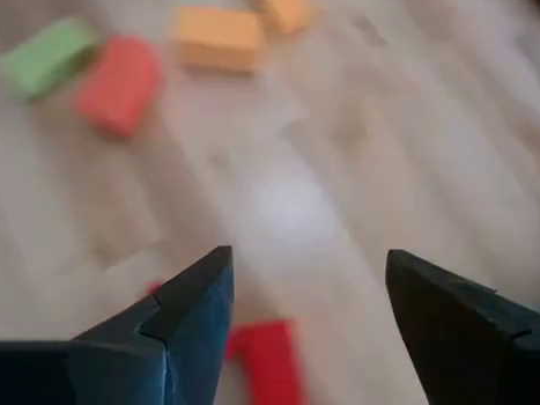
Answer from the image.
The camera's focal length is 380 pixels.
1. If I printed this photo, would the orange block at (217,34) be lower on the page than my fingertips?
no
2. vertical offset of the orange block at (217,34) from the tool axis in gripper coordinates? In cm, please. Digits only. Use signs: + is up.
7.1
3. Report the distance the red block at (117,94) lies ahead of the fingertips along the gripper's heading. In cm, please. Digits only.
15.2
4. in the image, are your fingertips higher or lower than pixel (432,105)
lower
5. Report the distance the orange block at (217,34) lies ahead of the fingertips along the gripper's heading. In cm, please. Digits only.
18.2
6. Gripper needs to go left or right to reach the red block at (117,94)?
left
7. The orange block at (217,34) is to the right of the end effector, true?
no
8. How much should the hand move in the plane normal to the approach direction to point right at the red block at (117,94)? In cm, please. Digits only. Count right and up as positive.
[-11.5, 3.5]
